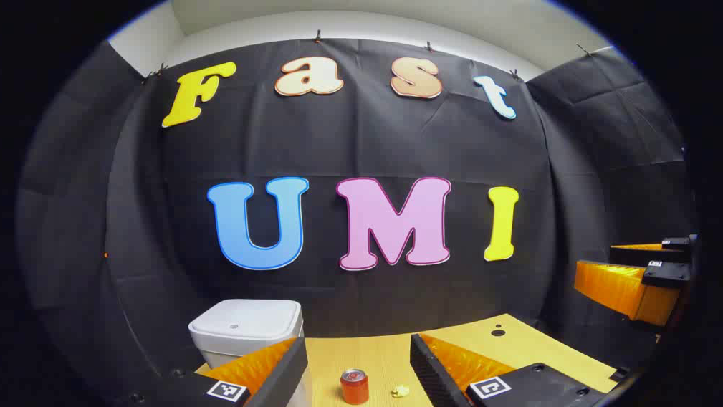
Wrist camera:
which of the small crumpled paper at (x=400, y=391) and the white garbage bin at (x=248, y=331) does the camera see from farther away small crumpled paper
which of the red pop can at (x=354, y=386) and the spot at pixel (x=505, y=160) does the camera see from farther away spot at pixel (x=505, y=160)
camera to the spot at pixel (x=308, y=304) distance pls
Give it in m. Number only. 0.669
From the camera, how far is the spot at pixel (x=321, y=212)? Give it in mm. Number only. 675
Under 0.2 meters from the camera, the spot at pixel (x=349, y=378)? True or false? false
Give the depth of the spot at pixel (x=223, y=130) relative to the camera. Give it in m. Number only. 0.646
